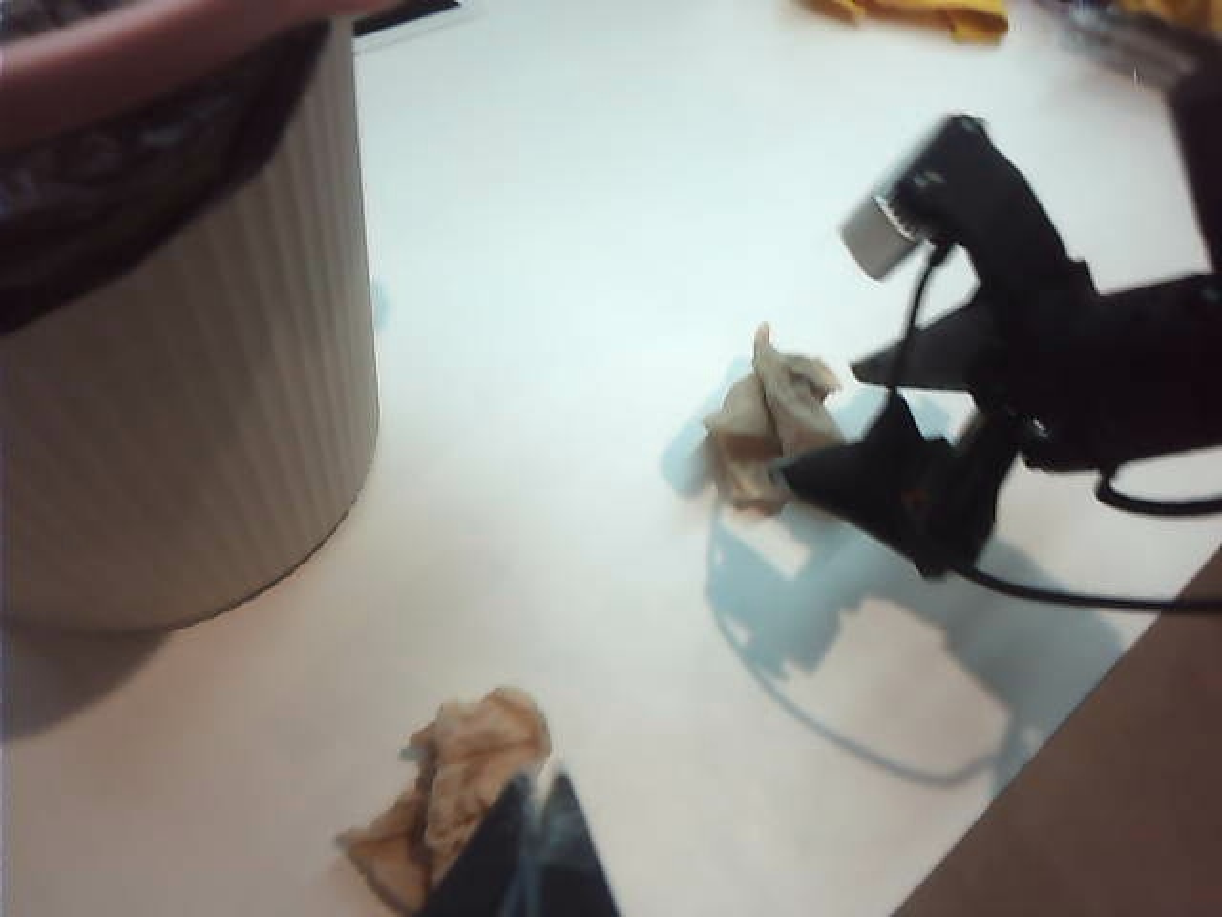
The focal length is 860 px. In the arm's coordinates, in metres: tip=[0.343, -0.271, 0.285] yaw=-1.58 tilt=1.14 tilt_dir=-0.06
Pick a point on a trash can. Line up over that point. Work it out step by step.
Trash can: at (188, 402)
Going straight down, the gripper lands: below the picture
Error right in the picture ~ -0.098 m
Error up in the picture ~ 0.122 m
Picture right, in the arm's axes = (cos(yaw), sin(yaw)) = (cos(-1.58), sin(-1.58)) = (-0.009, -1.000)
Picture up, in the arm's axes = (-sin(yaw), cos(yaw)) = (1.000, -0.009)
Move = error right * picture right + error up * picture up = -0.098 * (-0.009, -1.000) + 0.122 * (1.000, -0.009) = (0.123, 0.097) m
Goal = tip + move = (0.343, -0.271) + (0.123, 0.097) = (0.466, -0.174) m
Length of the move = sqrt(0.123**2 + 0.097**2) = 0.157 m
Lined up before the move (within 0.02 m)? 0.157 >= 0.02, so no
